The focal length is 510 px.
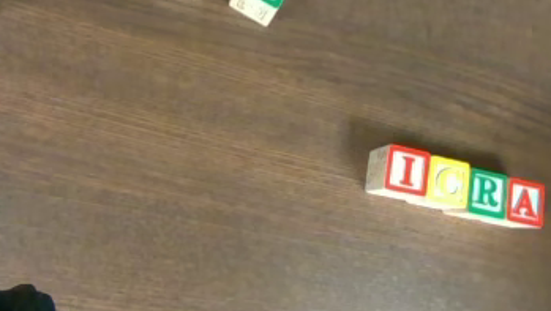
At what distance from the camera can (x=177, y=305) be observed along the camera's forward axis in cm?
30.9

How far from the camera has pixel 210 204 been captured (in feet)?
1.051

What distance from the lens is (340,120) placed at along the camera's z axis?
34.8cm

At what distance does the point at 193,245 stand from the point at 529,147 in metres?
0.261

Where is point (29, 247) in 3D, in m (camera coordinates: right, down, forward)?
(-0.136, 0.050, 0.293)

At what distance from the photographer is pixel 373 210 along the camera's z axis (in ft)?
1.134

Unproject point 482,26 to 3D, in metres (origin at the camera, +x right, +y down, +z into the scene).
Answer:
(0.162, -0.101, 0.388)

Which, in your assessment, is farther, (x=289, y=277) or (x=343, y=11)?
(x=343, y=11)

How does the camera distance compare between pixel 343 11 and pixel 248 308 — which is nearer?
pixel 248 308

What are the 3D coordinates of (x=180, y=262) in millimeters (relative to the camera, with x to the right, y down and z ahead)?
(-56, 63, 312)

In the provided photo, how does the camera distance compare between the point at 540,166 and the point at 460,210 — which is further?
the point at 540,166

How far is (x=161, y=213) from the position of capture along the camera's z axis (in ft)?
1.026

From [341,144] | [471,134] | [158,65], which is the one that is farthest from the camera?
[471,134]

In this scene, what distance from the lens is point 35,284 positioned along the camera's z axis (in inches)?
11.50

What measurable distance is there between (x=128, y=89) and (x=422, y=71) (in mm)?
205

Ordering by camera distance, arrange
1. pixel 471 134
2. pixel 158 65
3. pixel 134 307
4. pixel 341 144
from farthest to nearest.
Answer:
pixel 471 134
pixel 341 144
pixel 158 65
pixel 134 307

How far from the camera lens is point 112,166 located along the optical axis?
0.309 meters

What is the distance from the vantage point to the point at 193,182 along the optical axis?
0.319 metres

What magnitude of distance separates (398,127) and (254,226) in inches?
4.84

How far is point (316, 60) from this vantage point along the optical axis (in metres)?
0.350

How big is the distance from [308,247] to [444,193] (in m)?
0.094

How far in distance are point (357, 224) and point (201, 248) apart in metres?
0.103
